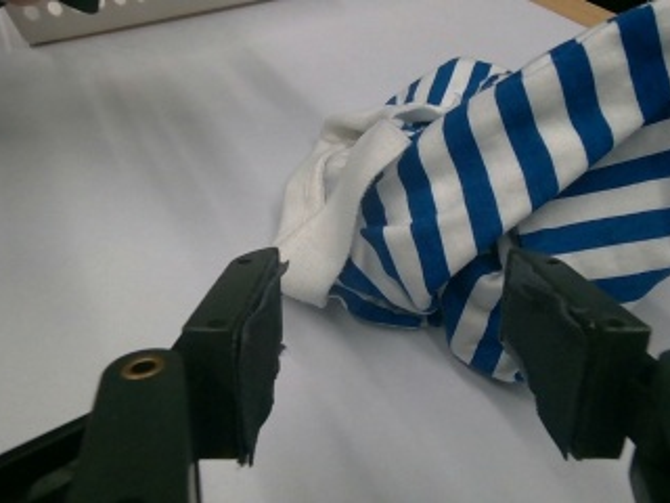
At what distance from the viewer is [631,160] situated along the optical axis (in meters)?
0.145

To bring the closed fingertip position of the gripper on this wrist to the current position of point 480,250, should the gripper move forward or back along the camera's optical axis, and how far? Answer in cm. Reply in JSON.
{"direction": "forward", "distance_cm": 4.0}

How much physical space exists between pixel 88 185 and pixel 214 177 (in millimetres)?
66

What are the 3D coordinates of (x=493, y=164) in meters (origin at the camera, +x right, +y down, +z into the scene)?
(0.053, -0.029, 0.150)

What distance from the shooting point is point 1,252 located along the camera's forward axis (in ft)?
0.710

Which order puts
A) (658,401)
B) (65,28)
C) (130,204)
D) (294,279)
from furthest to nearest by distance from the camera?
1. (65,28)
2. (130,204)
3. (294,279)
4. (658,401)

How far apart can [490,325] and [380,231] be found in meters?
0.053

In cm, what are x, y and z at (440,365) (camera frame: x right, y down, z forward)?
(4.0, 4.3, 17.1)

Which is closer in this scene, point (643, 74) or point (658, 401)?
point (658, 401)

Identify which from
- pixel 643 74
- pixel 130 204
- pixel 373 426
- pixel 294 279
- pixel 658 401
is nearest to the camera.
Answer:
pixel 658 401

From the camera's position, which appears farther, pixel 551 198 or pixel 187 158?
pixel 187 158

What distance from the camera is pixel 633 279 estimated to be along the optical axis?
0.145 meters

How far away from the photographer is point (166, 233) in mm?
222

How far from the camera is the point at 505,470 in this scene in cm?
14.5

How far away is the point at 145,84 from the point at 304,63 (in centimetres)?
11.0

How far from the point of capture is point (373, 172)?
0.163 m

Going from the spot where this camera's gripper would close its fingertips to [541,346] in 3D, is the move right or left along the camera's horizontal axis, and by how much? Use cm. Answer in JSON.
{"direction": "right", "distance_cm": 2.5}

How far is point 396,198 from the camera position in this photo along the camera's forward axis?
0.165 meters

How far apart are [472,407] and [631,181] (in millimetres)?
94

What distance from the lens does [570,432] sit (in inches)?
2.87

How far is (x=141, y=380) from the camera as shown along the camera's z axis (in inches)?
2.47

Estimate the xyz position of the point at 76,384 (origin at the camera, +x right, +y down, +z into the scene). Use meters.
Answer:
(-0.096, 0.050, 0.173)

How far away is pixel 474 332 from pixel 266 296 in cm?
10.6

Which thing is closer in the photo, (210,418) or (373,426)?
(210,418)

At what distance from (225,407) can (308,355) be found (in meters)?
0.107

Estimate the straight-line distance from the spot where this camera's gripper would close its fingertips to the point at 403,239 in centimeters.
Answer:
4.9

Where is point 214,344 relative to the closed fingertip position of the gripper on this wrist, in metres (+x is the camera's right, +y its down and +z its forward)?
(-0.031, 0.007, -0.043)
